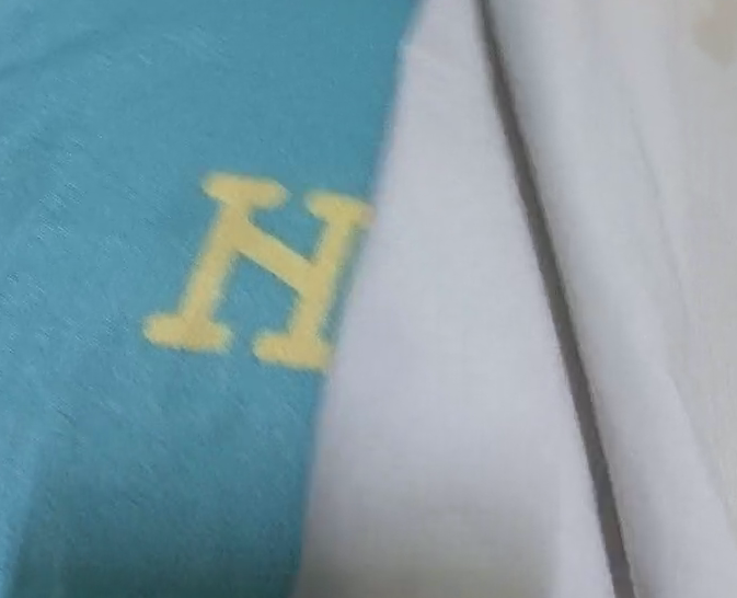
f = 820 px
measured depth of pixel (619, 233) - 17.3 centimetres.
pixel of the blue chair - No blue chair in this image.
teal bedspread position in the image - (11, 254)
